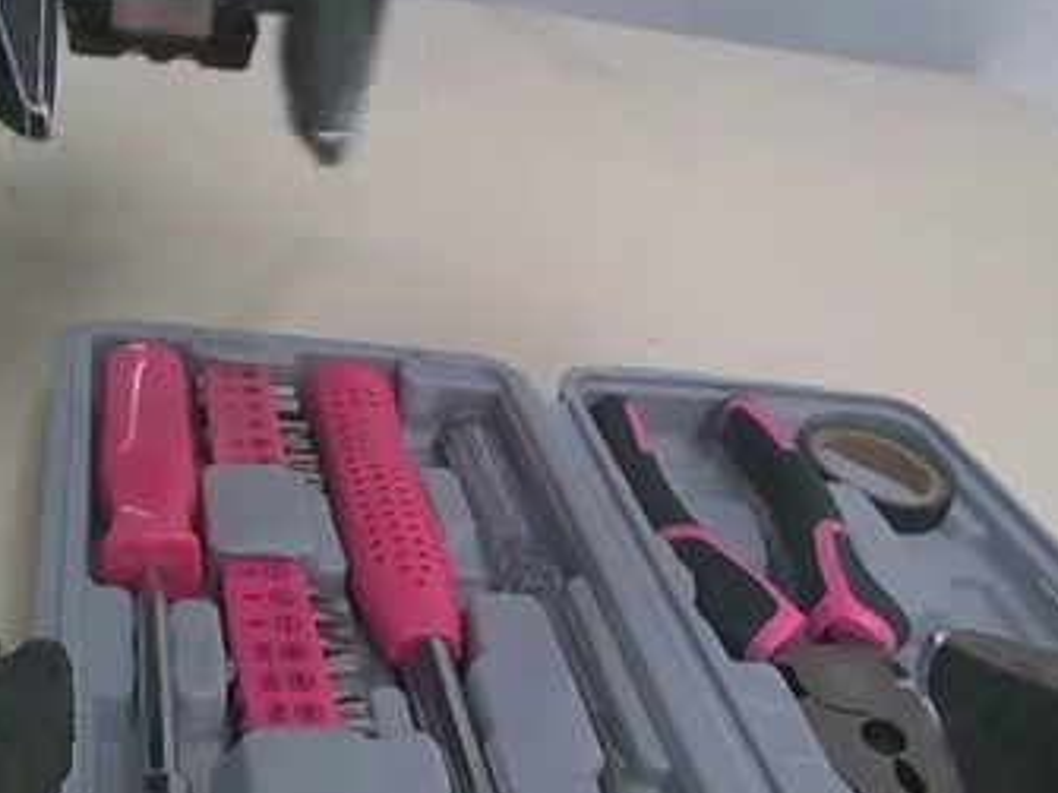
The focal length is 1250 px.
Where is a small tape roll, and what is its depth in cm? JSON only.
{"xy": [914, 494], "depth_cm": 33.5}
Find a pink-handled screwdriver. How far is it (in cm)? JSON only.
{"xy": [150, 554], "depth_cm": 23.7}
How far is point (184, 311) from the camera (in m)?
0.353
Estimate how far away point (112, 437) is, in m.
0.266
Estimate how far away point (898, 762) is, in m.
0.238
